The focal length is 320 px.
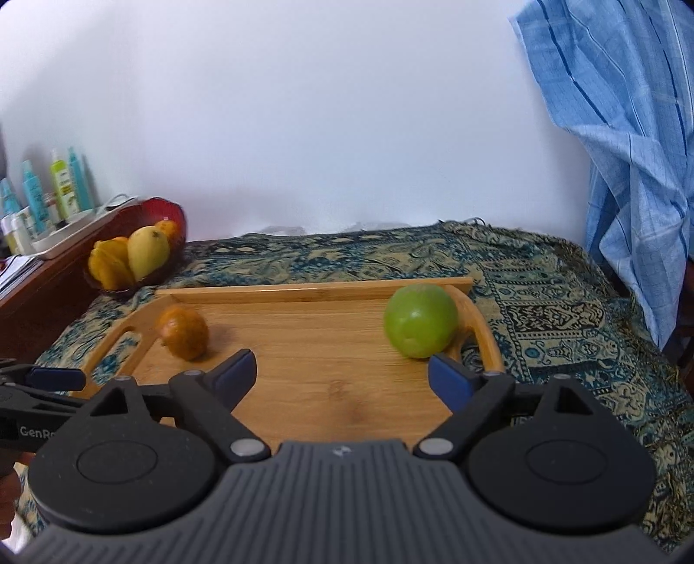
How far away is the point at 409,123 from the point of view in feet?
1.697

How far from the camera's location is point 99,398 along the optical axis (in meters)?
0.066

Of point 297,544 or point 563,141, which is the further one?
point 563,141

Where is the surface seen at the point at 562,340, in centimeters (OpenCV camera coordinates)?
(20.6, 6.0, 25.0)

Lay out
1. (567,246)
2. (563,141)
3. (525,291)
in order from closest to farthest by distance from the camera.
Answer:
(525,291)
(567,246)
(563,141)

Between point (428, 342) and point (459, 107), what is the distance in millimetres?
457

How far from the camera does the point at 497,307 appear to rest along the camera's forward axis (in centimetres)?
30.5

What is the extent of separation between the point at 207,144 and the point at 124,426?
65.4 cm

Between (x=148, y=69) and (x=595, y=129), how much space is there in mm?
844

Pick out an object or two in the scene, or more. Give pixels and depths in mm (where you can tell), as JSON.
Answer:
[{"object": "wooden tray", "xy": [329, 382], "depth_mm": 243}, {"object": "blue checked cloth", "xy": [628, 152]}, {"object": "yellow-orange ribbed fruit", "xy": [110, 260], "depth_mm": 395}, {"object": "patterned cloth", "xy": [564, 329], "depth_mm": 260}, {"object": "yellow mango", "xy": [147, 251], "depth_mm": 425}, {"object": "red bowl", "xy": [171, 213], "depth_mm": 522}]

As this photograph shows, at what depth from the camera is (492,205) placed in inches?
22.03

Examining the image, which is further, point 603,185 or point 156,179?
point 156,179

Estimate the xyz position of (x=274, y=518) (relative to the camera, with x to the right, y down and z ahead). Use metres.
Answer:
(-0.010, 0.037, 0.038)

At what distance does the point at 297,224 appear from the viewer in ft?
2.107

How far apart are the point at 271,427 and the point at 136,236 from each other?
0.381 metres

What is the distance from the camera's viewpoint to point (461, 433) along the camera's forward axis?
0.201ft

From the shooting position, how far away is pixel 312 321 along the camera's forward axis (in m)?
0.311

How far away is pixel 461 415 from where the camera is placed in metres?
0.068
